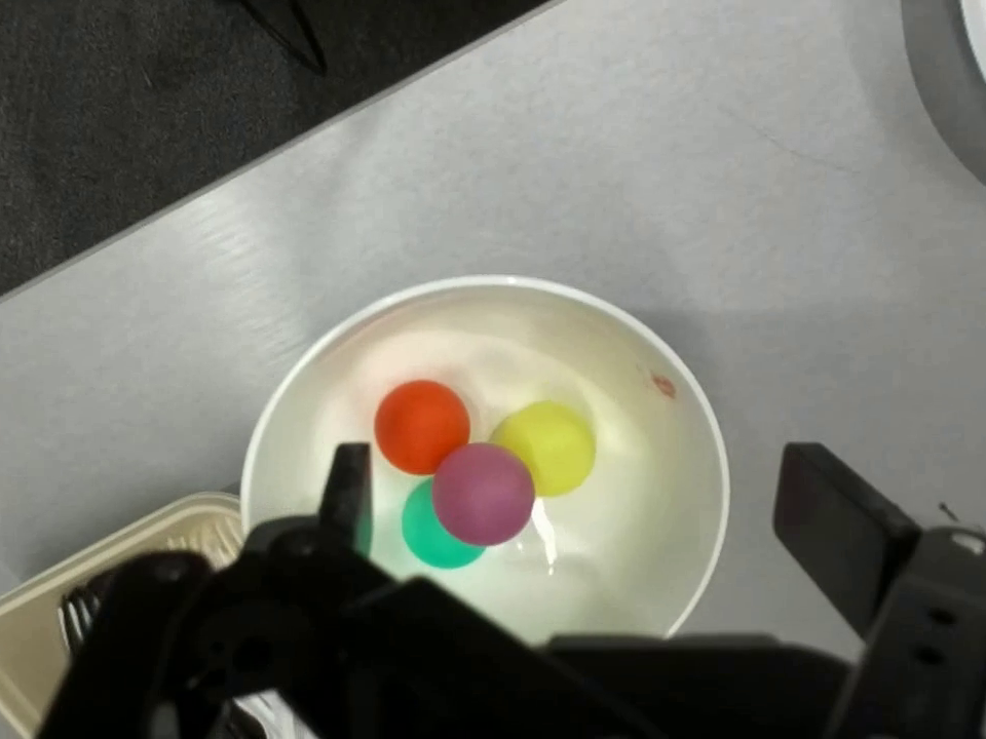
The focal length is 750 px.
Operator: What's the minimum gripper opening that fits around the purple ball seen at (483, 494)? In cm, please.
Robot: Looks like 4.1 cm.
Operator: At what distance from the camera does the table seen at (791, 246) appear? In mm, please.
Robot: The camera is 324 mm from the table seen at (791, 246).
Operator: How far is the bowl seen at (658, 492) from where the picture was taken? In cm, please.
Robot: About 31.0 cm.
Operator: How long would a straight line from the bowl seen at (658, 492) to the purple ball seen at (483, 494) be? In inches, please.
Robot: About 3.0 in.
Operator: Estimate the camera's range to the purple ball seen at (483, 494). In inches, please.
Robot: 11.4 in or so.
